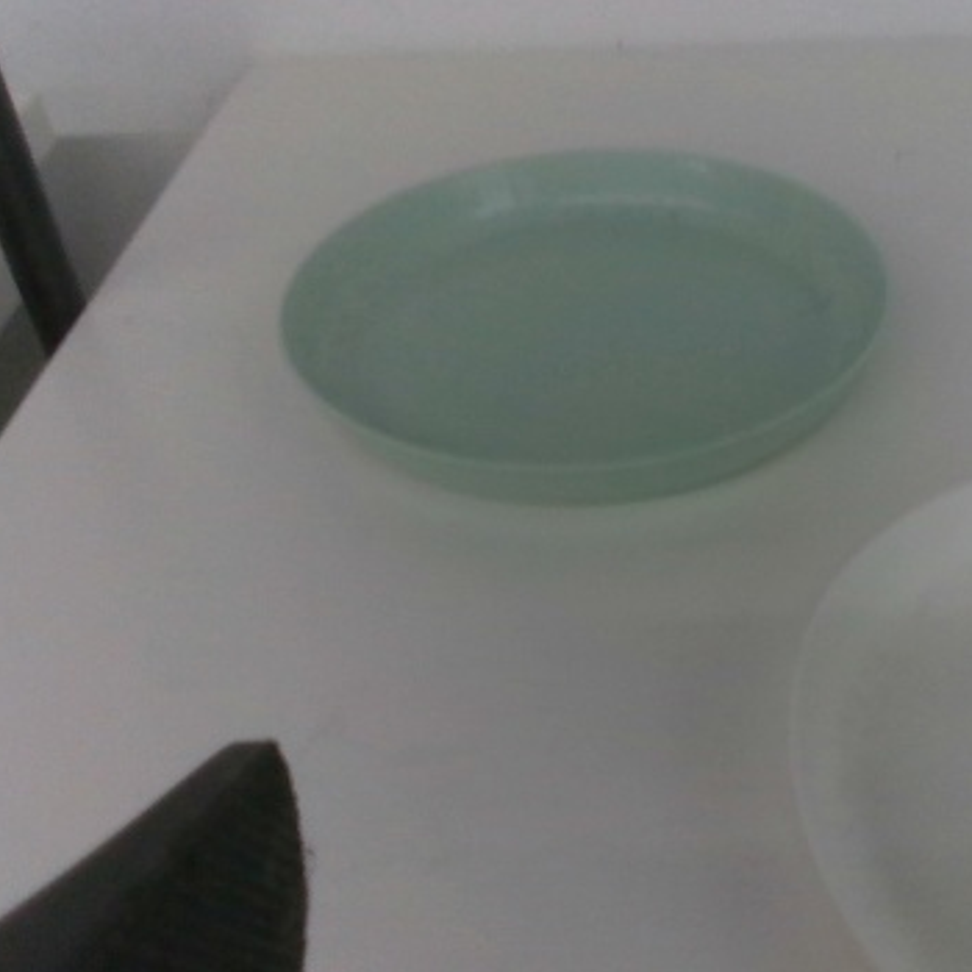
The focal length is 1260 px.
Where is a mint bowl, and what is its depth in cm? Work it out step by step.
Pixel: (584, 326)
Opposite edges: (281, 327), (876, 327)
Size in pixels = 876 - 281 = 595 px
Real size ≈ 18.4 cm
Depth = focal length * real size / size in pixels = 1260 * 18.4 / 595 = 39.0 cm
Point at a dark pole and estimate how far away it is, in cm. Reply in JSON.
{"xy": [1, 162], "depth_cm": 39.4}
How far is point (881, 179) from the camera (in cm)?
48.6
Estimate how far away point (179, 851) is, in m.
0.09
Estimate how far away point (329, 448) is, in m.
0.37
